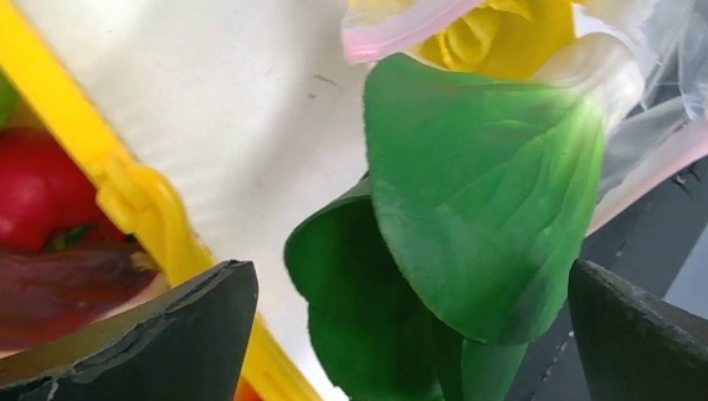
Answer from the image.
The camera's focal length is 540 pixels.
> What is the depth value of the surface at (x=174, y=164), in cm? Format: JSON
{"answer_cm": 40.6}
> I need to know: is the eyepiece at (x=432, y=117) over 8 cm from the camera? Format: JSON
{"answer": null}
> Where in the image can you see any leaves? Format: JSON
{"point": [466, 204]}
